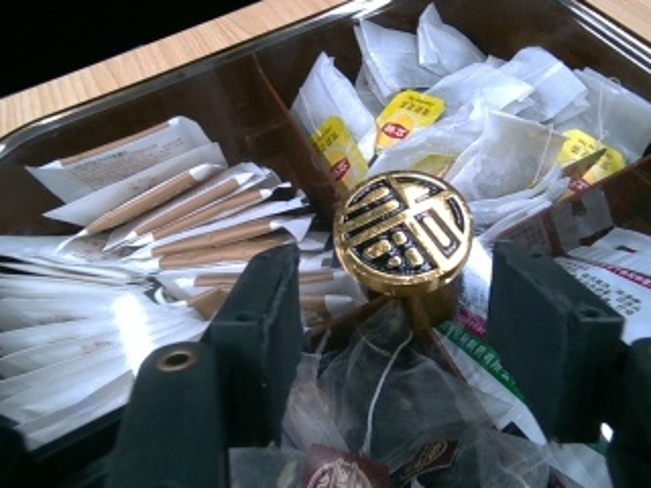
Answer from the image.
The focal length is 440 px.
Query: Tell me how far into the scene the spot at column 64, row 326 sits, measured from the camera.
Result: 13.9 cm.
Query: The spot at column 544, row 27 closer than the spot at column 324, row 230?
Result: No.
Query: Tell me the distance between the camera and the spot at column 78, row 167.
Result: 17.9 cm.
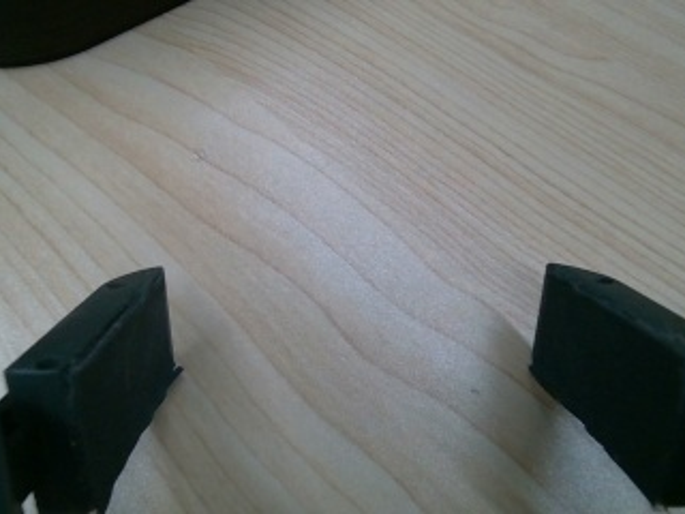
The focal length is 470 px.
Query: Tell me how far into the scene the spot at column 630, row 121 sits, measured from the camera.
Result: 14.0 cm.
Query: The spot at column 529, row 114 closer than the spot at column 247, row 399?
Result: No.
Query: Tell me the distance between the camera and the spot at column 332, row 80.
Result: 14.3 cm.
